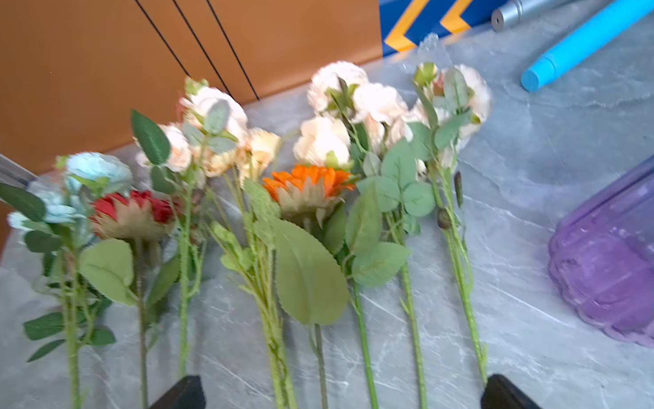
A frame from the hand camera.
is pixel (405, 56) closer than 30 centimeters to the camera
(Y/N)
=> N
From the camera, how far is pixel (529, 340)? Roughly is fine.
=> 22 centimeters
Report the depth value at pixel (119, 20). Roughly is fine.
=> 37 centimeters
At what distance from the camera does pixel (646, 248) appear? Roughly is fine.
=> 16 centimeters
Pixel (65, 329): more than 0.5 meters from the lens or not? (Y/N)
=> N
